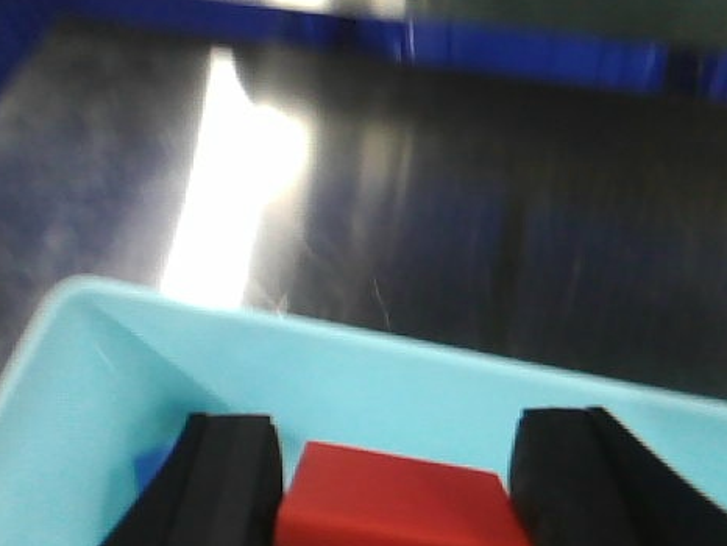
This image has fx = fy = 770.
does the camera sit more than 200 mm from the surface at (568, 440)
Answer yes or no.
no

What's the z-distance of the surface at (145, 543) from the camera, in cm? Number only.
8.3

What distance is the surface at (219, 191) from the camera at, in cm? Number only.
44.6

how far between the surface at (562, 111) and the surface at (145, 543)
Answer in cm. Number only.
41.0

